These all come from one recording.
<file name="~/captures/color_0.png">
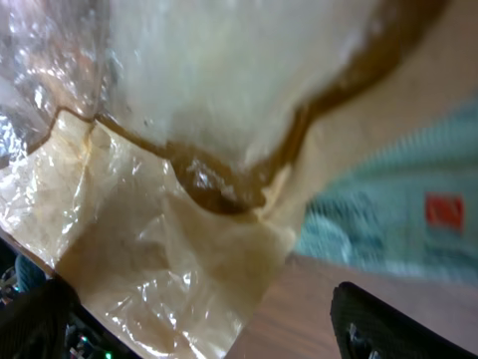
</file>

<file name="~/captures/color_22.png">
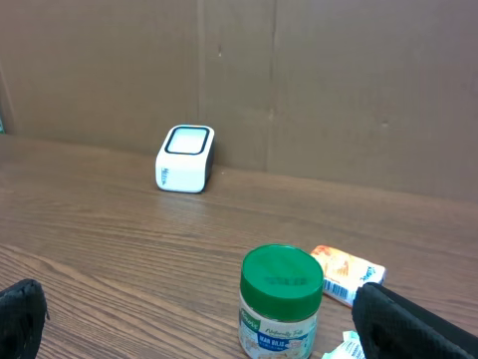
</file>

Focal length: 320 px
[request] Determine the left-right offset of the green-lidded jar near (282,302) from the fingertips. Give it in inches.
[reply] right: 2.3 inches
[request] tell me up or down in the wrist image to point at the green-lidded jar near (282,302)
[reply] down
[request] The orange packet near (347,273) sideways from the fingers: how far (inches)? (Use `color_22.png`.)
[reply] right: 5.9 inches
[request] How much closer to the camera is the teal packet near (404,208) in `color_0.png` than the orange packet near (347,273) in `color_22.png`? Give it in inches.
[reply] 9.9 inches
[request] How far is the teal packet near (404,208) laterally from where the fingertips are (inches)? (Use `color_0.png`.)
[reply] right: 2.1 inches
